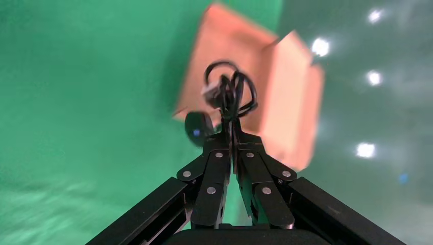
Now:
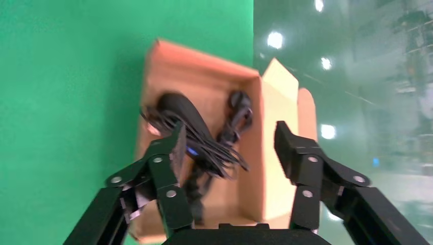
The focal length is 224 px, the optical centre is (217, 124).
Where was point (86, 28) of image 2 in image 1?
out of view
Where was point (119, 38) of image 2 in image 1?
out of view
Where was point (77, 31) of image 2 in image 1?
out of view
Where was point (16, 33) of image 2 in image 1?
out of view
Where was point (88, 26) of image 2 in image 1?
out of view
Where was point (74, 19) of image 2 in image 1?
out of view
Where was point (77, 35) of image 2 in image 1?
out of view
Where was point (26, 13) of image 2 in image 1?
out of view
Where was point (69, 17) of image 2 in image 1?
out of view
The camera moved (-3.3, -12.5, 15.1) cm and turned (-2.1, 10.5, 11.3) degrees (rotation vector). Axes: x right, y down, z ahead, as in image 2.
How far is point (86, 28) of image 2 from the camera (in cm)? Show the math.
Match in image 1: out of view, so can't triangulate
Estimated depth ≈ 27.2 cm
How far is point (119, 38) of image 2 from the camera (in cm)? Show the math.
Match in image 1: out of view, so can't triangulate
Estimated depth ≈ 29.3 cm
